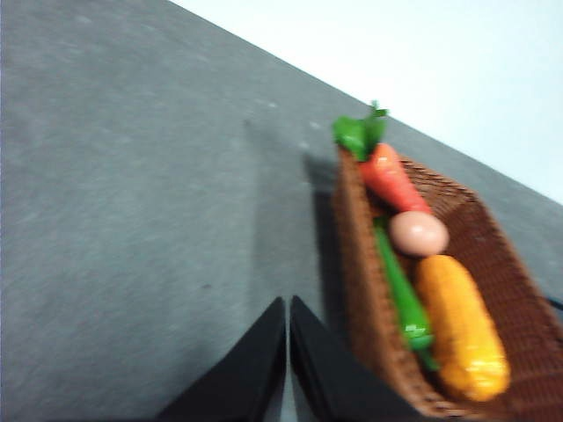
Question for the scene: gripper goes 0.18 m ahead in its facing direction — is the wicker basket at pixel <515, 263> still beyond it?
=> yes
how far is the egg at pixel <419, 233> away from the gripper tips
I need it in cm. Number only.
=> 27.8
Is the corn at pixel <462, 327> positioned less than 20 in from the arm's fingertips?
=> yes
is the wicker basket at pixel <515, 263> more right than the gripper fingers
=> yes
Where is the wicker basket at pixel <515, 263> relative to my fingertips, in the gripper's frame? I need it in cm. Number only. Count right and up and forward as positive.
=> (21.5, -11.0, 23.7)
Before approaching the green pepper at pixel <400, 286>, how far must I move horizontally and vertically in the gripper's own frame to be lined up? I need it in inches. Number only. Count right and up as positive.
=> (3.3, -3.4)
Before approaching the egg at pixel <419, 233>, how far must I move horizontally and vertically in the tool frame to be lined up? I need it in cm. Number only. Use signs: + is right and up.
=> (12.1, -7.9)
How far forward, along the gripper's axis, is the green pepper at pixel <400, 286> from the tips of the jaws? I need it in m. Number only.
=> 0.158
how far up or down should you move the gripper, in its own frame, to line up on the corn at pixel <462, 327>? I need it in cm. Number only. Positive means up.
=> -10.4
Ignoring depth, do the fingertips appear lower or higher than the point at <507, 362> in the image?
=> higher
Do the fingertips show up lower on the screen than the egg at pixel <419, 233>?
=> yes
